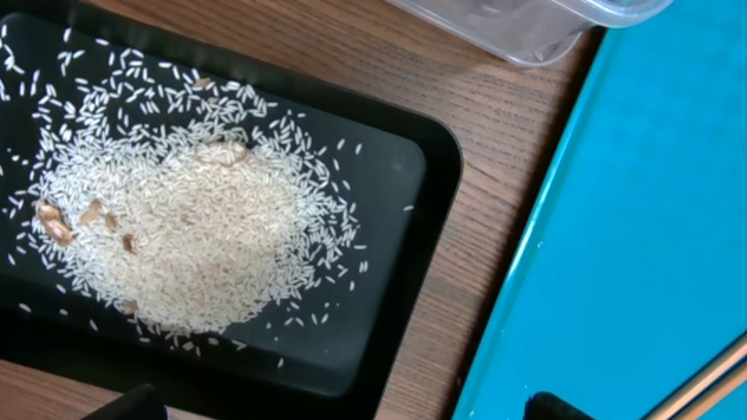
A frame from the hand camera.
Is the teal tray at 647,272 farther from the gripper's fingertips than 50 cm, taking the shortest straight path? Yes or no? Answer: No
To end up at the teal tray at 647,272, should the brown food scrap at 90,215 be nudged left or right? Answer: Right
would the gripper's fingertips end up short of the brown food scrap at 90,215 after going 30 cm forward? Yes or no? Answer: No
